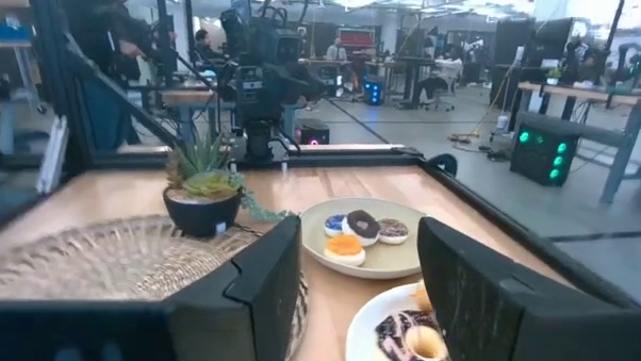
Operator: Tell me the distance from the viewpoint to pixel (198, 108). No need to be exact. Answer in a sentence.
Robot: The depth of pixel (198, 108) is 191 cm.
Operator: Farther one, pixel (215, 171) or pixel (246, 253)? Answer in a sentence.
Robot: Given pixel (215, 171) and pixel (246, 253), the farther one from the lens is pixel (215, 171).
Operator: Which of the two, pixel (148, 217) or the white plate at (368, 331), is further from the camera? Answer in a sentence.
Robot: Measured from the camera, the farther of pixel (148, 217) and the white plate at (368, 331) is pixel (148, 217).
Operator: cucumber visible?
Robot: no
